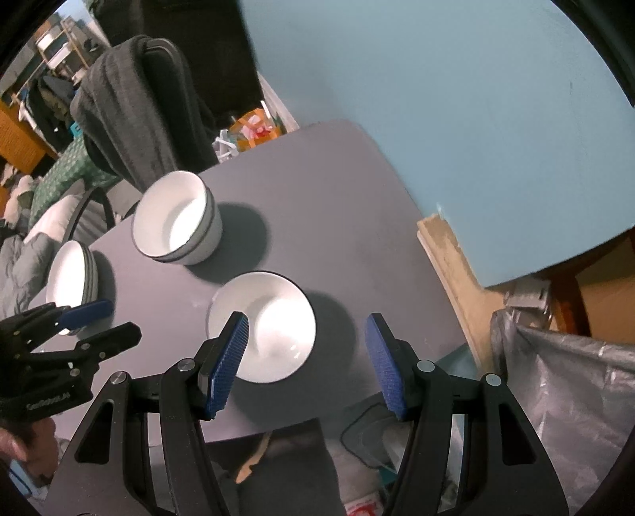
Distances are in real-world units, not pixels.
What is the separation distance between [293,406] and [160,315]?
0.211 m

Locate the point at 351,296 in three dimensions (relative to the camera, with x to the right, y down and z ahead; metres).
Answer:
(0.050, 0.043, 0.275)

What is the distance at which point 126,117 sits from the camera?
323mm

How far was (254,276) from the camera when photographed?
23.9cm

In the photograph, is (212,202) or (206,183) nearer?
(212,202)

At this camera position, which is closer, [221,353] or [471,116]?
[221,353]

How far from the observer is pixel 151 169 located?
1.476ft

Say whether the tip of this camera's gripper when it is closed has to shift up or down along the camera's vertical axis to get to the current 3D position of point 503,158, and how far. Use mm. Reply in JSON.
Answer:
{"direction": "up", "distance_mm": 114}

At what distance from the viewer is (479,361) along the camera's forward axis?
20.8 centimetres

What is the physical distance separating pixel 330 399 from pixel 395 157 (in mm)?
312

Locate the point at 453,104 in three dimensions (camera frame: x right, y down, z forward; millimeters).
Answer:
(124, -132, 152)

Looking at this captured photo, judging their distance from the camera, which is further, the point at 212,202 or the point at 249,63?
the point at 249,63

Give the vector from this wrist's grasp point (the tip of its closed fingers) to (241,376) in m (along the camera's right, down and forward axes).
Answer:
(-0.063, 0.072, 0.073)

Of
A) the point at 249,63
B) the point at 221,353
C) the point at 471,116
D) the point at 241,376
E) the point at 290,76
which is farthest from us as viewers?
the point at 249,63

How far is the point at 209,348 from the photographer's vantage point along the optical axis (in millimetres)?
86

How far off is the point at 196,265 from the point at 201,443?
28.2cm

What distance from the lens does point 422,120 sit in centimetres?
20.2

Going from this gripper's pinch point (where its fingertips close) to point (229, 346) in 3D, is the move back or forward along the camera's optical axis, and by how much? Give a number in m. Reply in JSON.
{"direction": "back", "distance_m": 0.040}

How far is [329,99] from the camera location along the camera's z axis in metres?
0.386

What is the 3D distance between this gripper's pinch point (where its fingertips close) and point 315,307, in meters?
0.148

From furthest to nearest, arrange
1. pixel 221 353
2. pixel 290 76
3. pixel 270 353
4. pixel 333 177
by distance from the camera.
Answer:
pixel 290 76 > pixel 333 177 > pixel 270 353 > pixel 221 353

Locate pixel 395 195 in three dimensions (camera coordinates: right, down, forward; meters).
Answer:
(0.117, -0.084, 0.305)

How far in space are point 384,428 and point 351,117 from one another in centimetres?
100.1

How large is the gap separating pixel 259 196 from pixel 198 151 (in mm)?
140

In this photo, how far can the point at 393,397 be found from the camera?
0.234ft

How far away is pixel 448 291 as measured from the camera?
0.797ft

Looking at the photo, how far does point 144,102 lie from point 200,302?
0.366 metres
